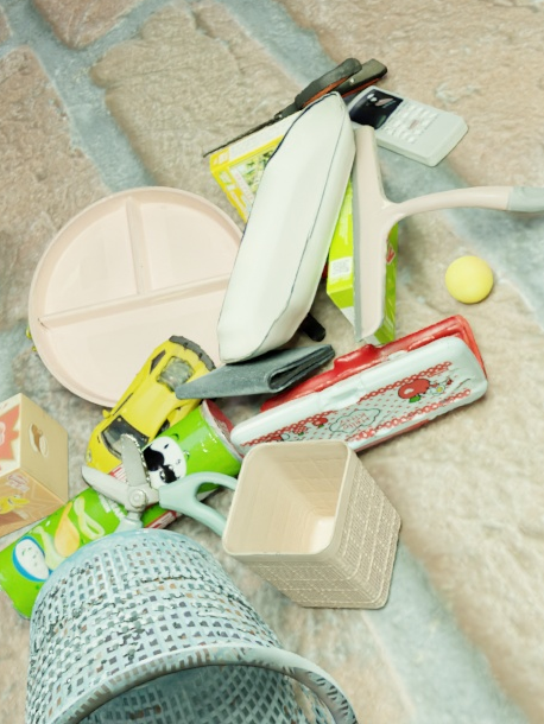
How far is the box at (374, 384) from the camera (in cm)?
88.2
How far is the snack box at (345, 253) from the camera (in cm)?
98.2
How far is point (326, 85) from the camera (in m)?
1.125
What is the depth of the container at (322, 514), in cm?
80.4
